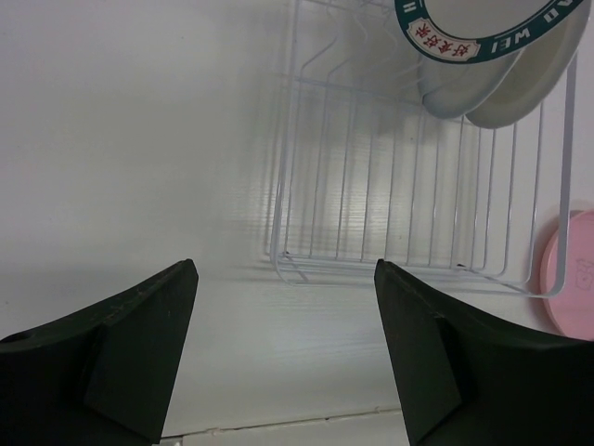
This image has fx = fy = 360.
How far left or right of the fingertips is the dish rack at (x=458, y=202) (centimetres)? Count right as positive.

21.6

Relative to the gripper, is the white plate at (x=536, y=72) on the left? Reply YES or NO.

NO

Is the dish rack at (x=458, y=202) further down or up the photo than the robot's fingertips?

up

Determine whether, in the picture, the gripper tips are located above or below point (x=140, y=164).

below

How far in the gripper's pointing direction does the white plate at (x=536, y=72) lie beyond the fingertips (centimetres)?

24.3

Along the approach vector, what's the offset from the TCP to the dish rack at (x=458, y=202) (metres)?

0.243

